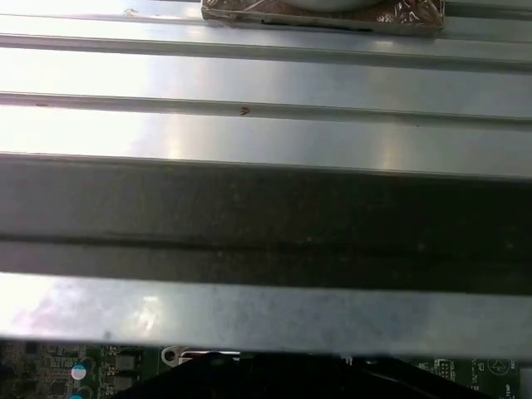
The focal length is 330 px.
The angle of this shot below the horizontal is 83 deg.
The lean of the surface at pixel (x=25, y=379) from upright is 90 deg.
